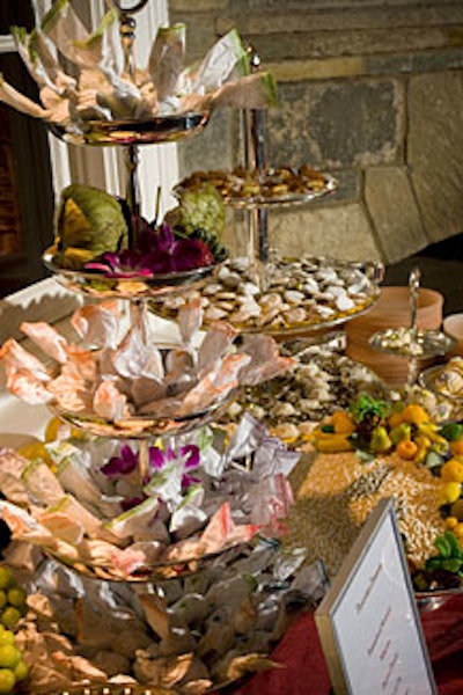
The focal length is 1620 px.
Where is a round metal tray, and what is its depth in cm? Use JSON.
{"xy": [279, 320], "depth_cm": 273.7}
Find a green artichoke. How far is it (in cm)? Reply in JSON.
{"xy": [89, 224], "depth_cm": 193.5}
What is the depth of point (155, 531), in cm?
193.0
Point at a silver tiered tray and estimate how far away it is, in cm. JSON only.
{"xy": [284, 295], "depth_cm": 283.9}
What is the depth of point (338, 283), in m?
2.888
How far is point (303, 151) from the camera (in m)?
4.233
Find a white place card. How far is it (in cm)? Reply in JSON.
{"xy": [375, 616], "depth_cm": 187.6}
